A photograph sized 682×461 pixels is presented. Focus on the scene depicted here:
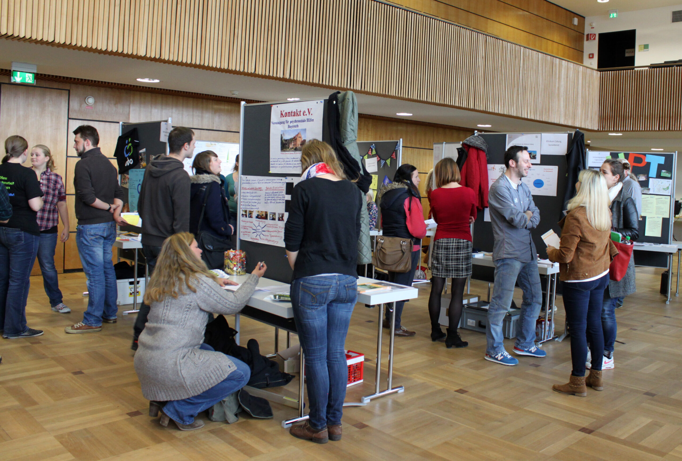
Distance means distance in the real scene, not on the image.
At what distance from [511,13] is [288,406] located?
36.8 feet

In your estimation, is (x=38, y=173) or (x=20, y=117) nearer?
(x=38, y=173)

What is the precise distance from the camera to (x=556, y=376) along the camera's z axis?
389cm

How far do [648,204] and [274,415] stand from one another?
20.5ft

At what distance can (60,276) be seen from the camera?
23.8 ft

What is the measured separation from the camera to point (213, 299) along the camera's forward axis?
2705mm

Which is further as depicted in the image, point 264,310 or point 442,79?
point 442,79

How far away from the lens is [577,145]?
4.82 metres

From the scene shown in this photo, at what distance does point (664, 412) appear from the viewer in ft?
10.8

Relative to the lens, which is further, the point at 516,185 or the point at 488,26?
the point at 488,26

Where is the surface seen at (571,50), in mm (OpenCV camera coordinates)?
(5733, -4483, 13570)

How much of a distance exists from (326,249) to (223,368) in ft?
2.73

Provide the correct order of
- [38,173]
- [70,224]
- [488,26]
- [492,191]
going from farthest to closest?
[488,26] → [70,224] → [38,173] → [492,191]

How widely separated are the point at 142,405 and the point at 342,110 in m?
2.05

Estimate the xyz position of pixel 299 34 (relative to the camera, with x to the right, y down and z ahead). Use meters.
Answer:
(-0.52, -2.45, 6.82)

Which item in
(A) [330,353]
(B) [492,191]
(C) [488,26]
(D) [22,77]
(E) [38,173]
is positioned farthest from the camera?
(C) [488,26]

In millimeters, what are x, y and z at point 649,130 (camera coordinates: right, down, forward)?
(6091, -1966, 10758)

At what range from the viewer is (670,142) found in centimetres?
1256

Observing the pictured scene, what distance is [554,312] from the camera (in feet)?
19.0

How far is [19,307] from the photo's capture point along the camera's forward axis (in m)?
4.32

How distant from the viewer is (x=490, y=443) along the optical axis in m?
2.79

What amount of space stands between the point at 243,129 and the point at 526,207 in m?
2.19

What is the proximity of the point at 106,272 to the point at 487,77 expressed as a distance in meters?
7.00
